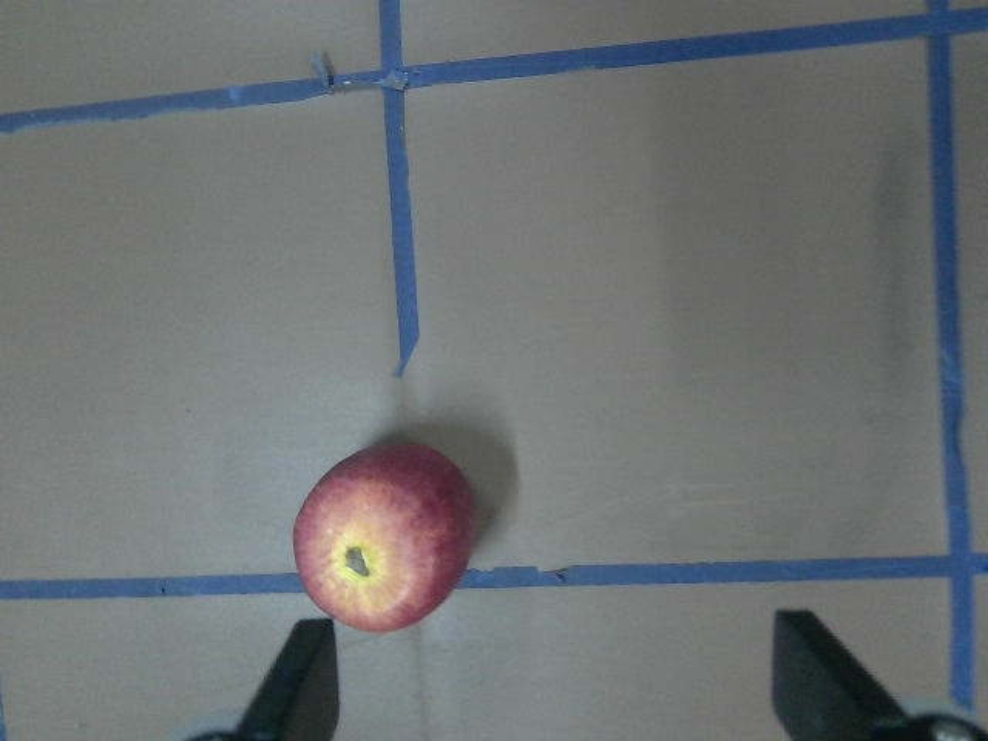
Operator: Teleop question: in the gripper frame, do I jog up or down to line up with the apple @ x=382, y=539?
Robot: down
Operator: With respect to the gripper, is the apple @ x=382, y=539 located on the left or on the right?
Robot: left
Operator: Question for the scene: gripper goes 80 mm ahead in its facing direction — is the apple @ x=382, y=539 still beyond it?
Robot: yes
